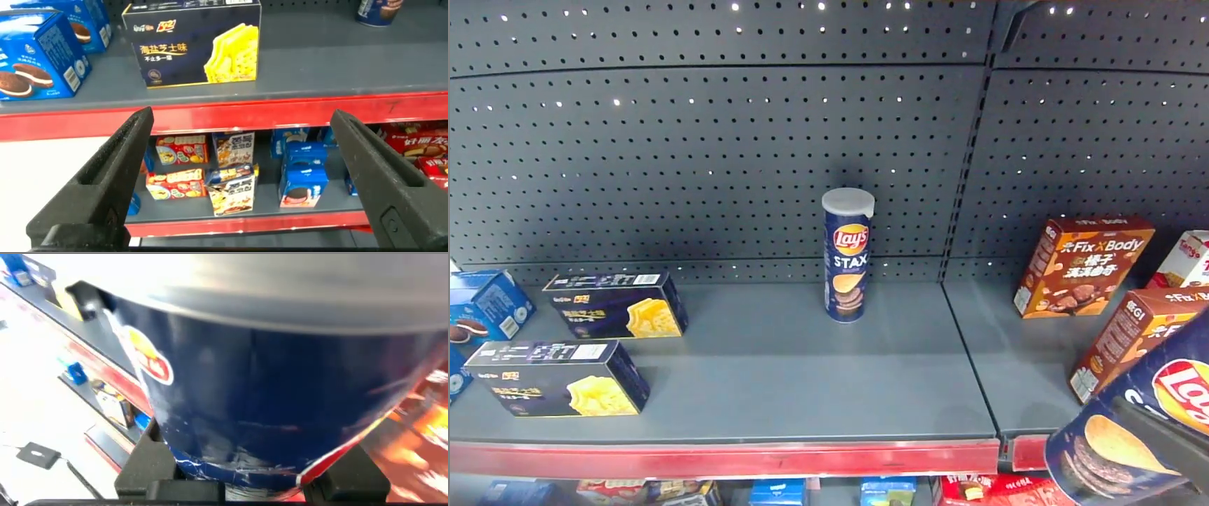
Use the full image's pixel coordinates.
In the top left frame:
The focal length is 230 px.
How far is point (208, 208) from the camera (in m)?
0.594
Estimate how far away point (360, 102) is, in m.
0.273
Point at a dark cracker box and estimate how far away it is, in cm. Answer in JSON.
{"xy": [199, 42], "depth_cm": 27.5}
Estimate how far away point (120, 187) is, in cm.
8.7
